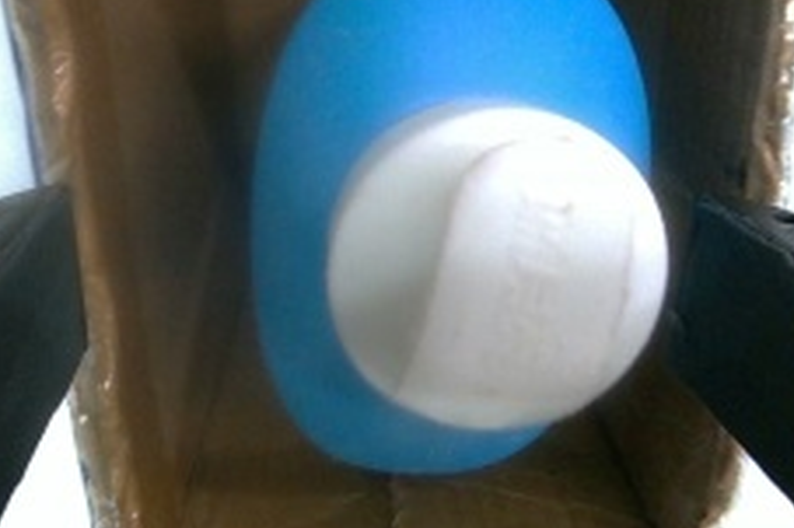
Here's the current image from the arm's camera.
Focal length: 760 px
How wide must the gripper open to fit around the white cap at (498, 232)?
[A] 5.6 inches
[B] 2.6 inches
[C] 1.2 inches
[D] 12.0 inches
C
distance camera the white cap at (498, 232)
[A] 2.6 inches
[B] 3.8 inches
A
